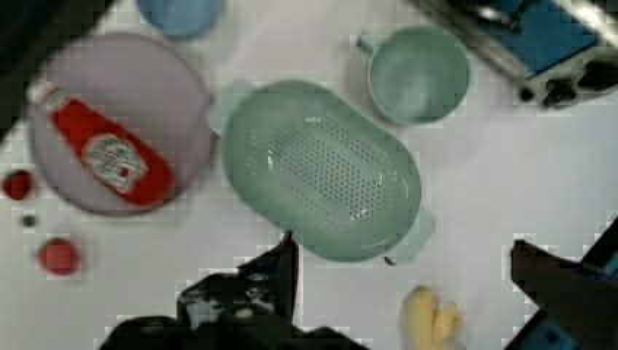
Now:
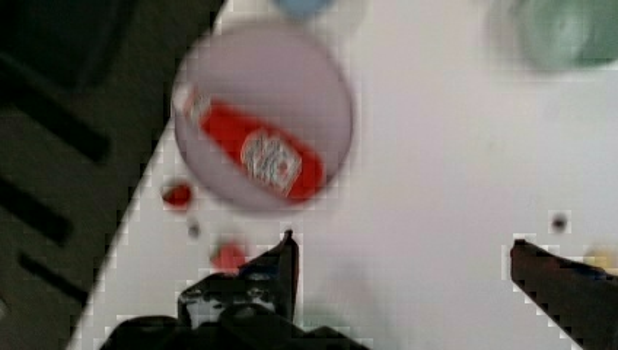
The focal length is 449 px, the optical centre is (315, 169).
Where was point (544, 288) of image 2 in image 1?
on the gripper
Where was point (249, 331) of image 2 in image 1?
on the gripper
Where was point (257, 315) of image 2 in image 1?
on the gripper
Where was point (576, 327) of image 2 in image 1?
on the gripper
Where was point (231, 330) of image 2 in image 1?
on the gripper
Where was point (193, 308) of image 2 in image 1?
on the gripper
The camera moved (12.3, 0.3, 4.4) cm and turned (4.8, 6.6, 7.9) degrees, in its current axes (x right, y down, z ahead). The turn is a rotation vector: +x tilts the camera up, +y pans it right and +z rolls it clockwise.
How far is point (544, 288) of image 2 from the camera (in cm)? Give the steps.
In image 1: it moves with the camera, so can't triangulate
Depth ≈ 15.0 cm
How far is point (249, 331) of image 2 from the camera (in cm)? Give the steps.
In image 1: it moves with the camera, so can't triangulate
Depth ≈ 9.6 cm
